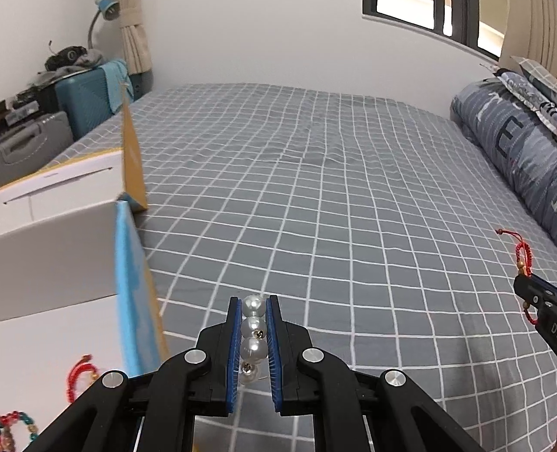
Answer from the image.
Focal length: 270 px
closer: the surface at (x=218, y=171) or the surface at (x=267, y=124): the surface at (x=218, y=171)
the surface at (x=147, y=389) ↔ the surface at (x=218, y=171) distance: 49.8cm
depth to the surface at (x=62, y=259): 19.5cm
